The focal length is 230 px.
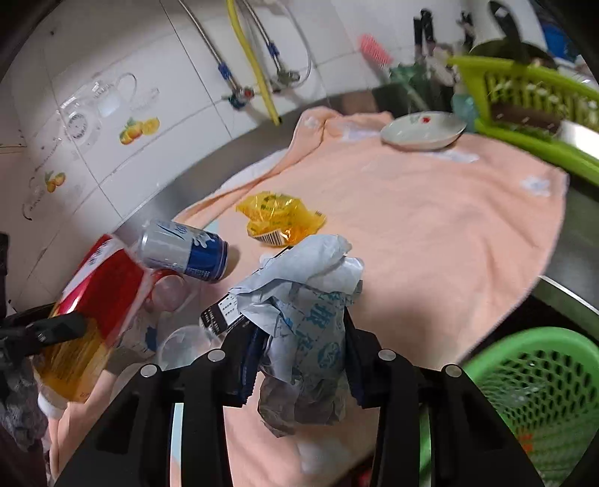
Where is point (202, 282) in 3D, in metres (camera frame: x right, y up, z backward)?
(-0.137, -0.039, -0.308)

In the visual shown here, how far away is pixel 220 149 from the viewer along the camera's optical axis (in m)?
0.477

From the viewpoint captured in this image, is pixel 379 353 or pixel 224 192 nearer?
pixel 379 353

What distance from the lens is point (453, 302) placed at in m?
0.153

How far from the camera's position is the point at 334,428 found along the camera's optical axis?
12.2 cm

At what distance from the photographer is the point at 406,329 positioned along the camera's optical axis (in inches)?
6.12

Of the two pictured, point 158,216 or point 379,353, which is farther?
point 158,216

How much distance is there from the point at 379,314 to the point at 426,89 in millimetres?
556

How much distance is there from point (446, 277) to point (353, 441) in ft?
0.494

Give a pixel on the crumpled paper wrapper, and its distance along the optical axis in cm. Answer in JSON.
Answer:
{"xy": [303, 322], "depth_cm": 8.7}

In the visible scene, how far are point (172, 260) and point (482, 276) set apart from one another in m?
0.318

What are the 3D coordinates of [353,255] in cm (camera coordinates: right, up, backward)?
(5.7, -0.1, -23.2)

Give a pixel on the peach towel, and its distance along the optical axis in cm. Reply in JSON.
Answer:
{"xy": [431, 225], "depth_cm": 21.4}

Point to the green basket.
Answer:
[532,378]

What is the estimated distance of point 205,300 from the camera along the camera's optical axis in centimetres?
27.6

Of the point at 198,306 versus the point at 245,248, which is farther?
the point at 245,248

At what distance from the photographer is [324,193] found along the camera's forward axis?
1.156 feet

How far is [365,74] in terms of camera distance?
432 millimetres

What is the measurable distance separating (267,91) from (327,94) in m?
0.200

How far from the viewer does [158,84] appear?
340mm
